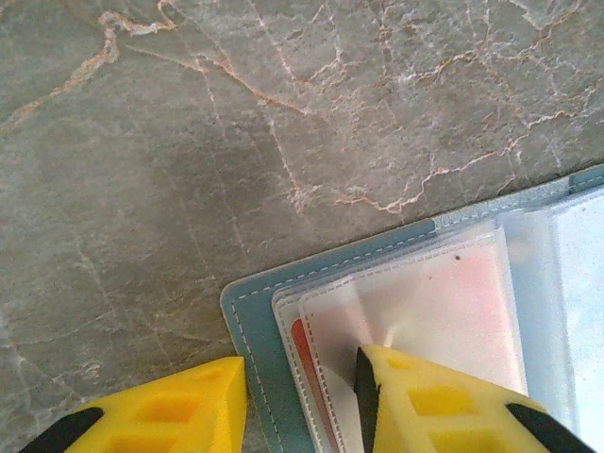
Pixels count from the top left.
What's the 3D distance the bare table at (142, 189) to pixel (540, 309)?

Straight line: 110 mm.

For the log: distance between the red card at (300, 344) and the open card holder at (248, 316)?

It's about 15 mm.

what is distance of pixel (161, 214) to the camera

It's about 85 mm away.

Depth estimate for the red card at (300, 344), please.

It's 94 mm away.

